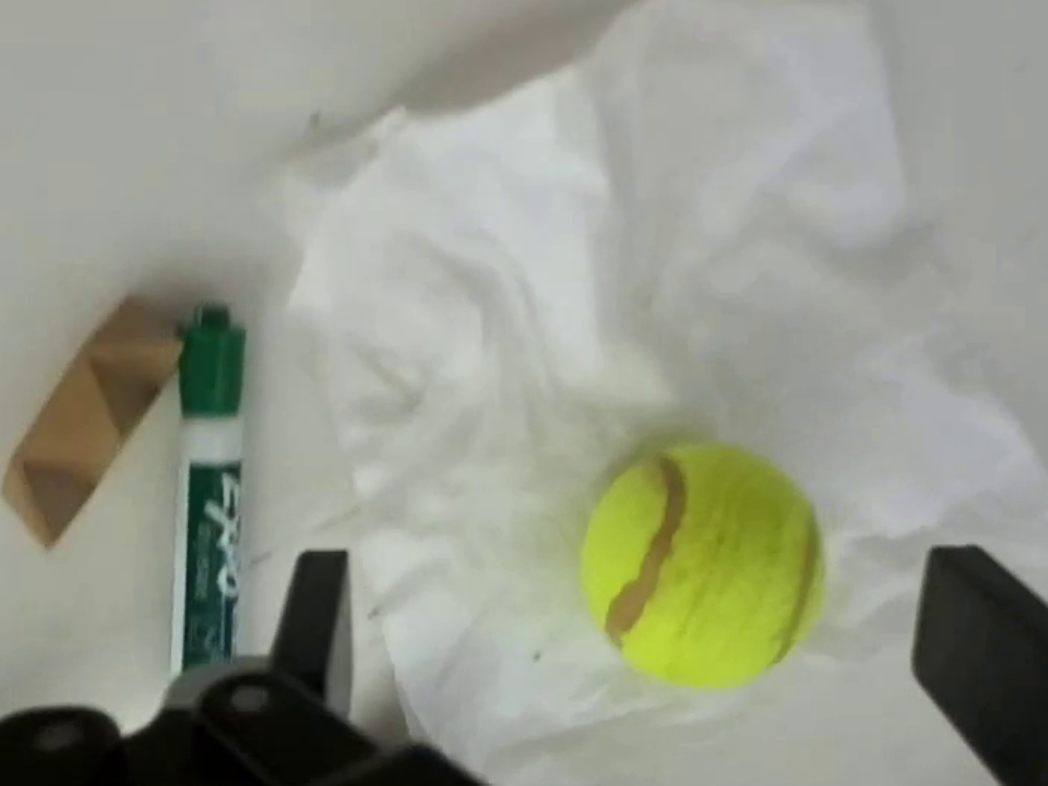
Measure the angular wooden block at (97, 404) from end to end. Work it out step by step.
Physical size ~ 6.2 cm
Opposite edges: (21, 517), (159, 313)
Size in pixels = sqrt((159 - 21)**2 + (517 - 313)**2) = 246 px
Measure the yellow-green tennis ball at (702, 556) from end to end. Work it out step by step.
Physical size ~ 6.1 cm
Opposite edges: (702, 443), (702, 686)
Size in pixels = 686 - 443 = 243 px
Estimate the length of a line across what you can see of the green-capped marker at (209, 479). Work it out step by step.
Physical size ~ 9.4 cm
Opposite edges: (204, 662), (214, 304)
Size in pixels = sqrt((214 - 204)**2 + (662 - 304)**2) = 358 px
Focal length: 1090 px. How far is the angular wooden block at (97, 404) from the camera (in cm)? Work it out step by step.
Depth = focal length * physical size / size in pixels = 1090 * 6.2 / 246 = 27.5 cm
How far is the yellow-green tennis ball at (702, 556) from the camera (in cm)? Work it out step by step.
Depth = focal length * physical size / size in pixels = 1090 * 6.1 / 243 = 27.4 cm
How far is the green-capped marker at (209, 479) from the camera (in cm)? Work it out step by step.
Depth = focal length * physical size / size in pixels = 1090 * 9.4 / 358 = 28.6 cm
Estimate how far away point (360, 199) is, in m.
0.282
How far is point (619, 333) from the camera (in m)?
0.293
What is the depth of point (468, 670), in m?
0.312
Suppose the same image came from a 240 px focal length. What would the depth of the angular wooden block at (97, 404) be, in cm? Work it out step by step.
Depth = focal length * physical size / size in pixels = 240 * 6.2 / 246 = 6.0 cm
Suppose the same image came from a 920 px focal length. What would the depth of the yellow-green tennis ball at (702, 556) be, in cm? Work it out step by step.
Depth = focal length * physical size / size in pixels = 920 * 6.1 / 243 = 23.1 cm
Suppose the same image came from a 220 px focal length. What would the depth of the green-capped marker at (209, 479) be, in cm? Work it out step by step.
Depth = focal length * physical size / size in pixels = 220 * 9.4 / 358 = 5.8 cm
